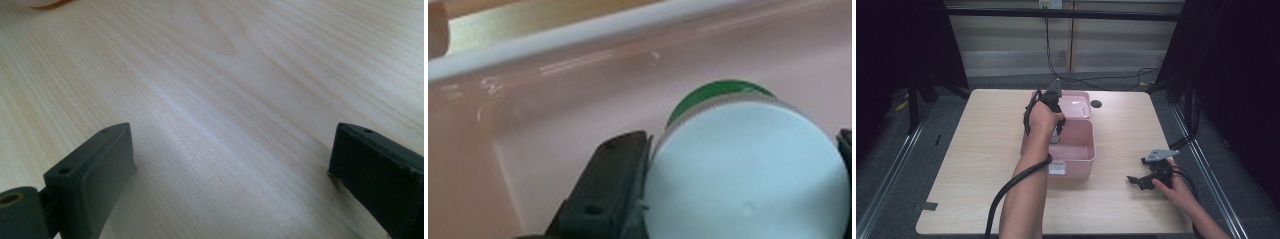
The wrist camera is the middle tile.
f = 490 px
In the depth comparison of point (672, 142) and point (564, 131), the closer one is point (672, 142).
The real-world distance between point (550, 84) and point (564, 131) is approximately 0.8 inches.
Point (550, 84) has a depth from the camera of 8.0 inches.
